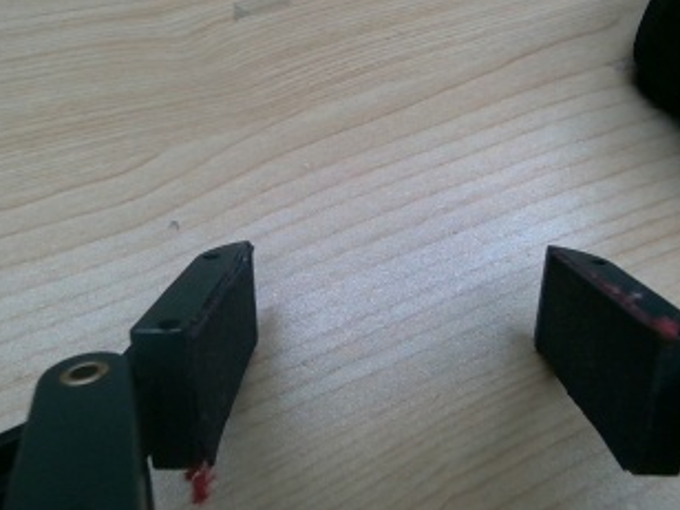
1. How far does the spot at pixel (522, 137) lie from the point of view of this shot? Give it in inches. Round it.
5
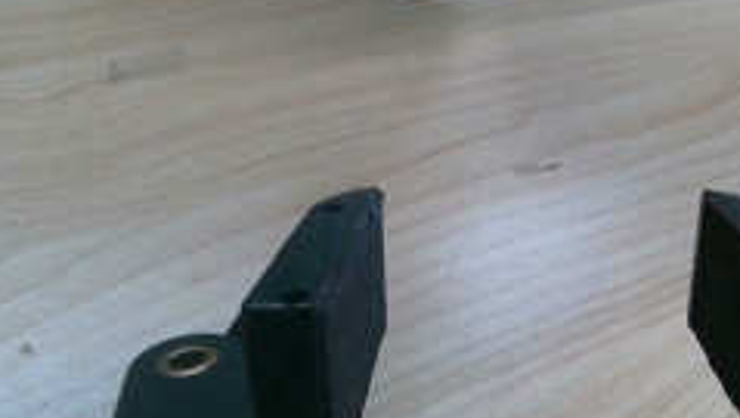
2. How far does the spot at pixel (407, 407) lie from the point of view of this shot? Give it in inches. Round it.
7
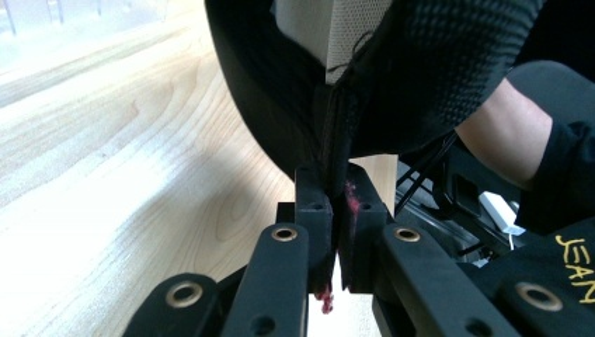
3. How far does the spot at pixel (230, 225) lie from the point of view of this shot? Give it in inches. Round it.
9
